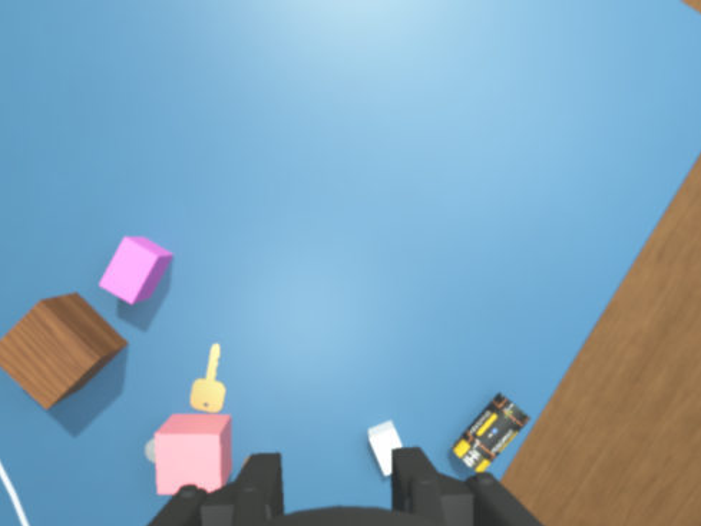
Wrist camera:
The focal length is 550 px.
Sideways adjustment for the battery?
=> 128 mm to the right
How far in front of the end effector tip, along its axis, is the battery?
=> 263 mm
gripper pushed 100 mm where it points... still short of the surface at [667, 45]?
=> Yes
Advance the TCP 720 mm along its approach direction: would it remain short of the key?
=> No
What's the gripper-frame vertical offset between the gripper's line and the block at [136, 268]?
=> 53 mm up
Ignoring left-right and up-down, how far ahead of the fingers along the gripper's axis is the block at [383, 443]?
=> 274 mm
